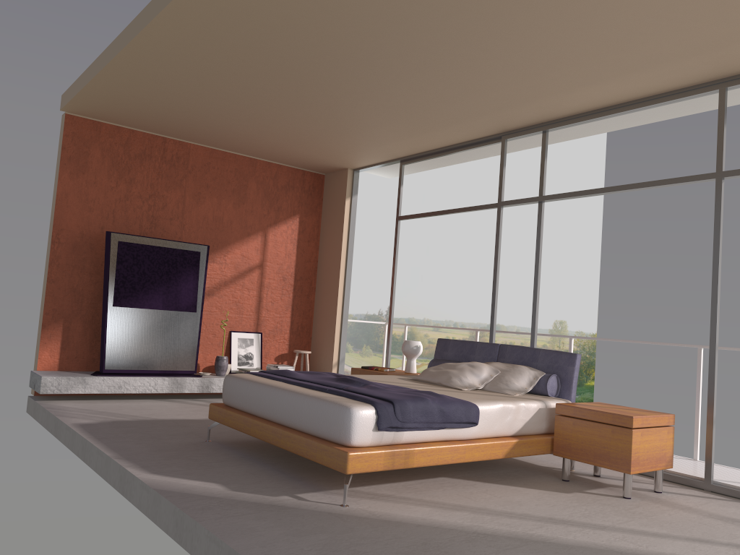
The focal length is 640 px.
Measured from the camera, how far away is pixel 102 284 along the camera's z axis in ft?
24.3

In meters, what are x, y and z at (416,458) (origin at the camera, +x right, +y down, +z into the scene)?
(0.29, 1.13, 4.02)

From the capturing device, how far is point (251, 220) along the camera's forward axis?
28.1 feet

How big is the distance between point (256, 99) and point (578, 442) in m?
4.27

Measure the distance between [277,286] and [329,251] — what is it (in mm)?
875

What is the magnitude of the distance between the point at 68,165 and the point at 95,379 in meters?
2.41

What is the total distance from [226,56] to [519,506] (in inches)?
161

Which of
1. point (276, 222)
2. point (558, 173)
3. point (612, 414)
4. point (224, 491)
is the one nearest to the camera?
point (224, 491)

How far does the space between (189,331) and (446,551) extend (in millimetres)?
5185

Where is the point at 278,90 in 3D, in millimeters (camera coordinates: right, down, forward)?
(-855, -1748, 5997)

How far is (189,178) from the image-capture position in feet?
26.4

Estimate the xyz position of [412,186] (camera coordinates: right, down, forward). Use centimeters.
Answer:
(171, -370, 2592)

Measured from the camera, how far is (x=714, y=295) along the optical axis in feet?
16.0

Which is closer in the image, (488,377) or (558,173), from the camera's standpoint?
(488,377)

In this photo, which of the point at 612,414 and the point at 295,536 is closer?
the point at 295,536

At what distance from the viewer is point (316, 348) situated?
898 centimetres

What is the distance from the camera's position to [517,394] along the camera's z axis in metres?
5.12

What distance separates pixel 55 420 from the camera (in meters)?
5.83

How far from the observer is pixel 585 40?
178 inches

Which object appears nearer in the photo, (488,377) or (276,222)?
(488,377)

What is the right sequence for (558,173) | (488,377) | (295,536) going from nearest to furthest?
(295,536), (488,377), (558,173)

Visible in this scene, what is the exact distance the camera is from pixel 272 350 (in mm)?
8734

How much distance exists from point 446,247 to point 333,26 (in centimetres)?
2135
